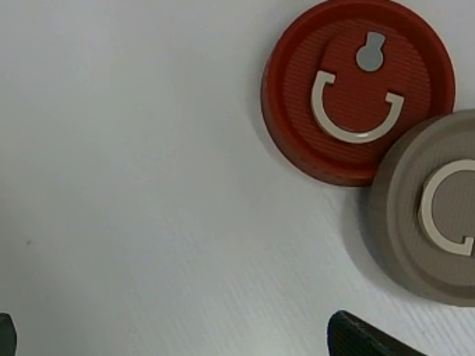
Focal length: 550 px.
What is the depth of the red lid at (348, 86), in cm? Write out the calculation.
Actual span: about 11.7 cm
Endpoints: (279, 150), (422, 20)
Span in pixels = sqrt((422 - 279)^2 + (150 - 20)^2) = 193 px
Depth = focal length * actual span / span in pixels = 550 * 11.7 / 193 = 33.3 cm
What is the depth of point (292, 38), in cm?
33.2
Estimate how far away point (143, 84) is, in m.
0.35
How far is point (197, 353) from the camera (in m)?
0.34
